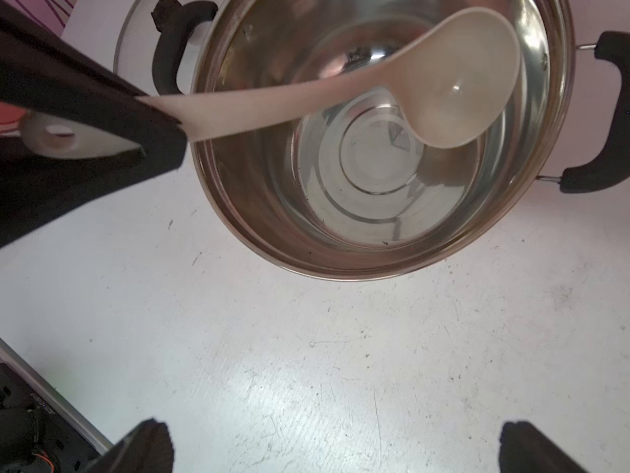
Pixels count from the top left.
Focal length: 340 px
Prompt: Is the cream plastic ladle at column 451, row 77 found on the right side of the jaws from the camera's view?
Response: Yep

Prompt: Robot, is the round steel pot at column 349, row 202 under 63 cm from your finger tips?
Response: Yep

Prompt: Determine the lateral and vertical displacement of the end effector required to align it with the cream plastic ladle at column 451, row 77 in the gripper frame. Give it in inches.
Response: Right by 3.2 in, up by 3.1 in.

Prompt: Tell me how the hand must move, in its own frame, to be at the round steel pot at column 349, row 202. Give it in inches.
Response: Right by 0.2 in, down by 1.3 in, forward by 10.6 in.

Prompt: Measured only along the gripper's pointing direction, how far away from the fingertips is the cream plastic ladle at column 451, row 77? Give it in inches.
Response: Approx. 8.7 in.

